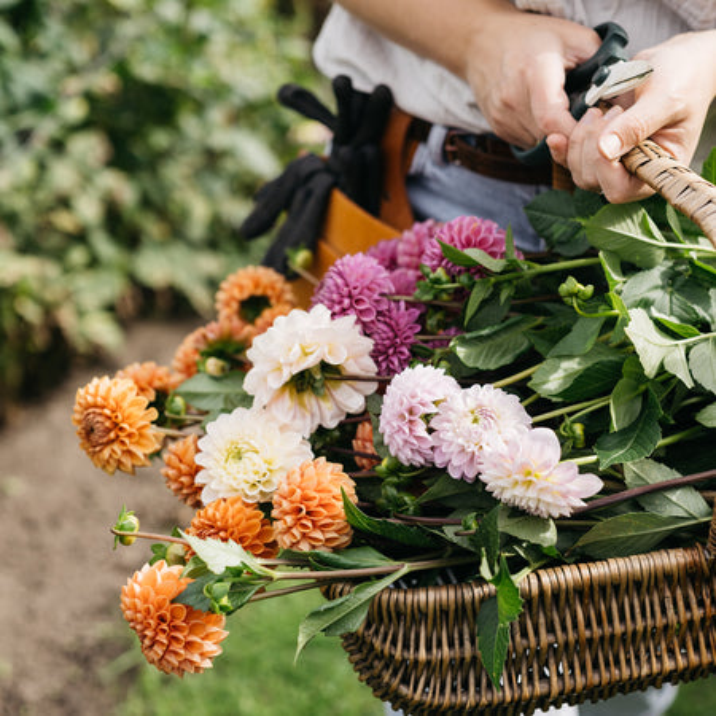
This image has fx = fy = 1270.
need distance the black glove @ <323, 172> to the pruning shears @ <595, 83>
1: 13.9 in 2: 9.4 in
=> 1
need distance the pale pink dahlia @ <537, 476> to the white dahlia @ <311, 369>
1: 14.7 in 2: 7.9 in
=> 2
need distance pixel <662, 565> to the green leaf @ <630, 533>
1: 1.2 in 2: 0.6 in 3: 2.6 in
=> 1
need distance pixel <223, 466> to pixel <470, 396>
1: 15.0 in 2: 30.3 in 3: 7.4 in 4: 61.1 in
=> 3
